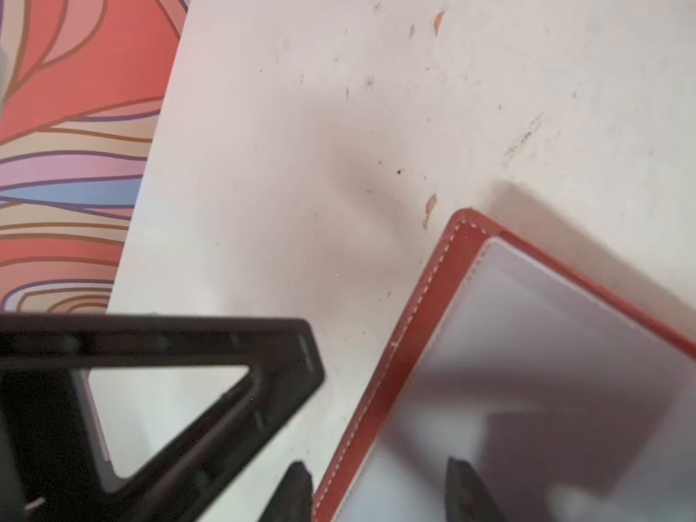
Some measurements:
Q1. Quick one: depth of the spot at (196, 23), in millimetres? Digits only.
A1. 354

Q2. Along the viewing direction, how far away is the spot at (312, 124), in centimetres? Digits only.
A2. 20.0

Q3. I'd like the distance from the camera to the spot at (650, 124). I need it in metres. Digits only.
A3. 0.093

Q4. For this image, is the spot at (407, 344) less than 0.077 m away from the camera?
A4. no

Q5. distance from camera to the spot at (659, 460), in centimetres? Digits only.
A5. 8.4

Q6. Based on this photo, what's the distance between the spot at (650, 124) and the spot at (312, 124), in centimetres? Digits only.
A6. 14.0

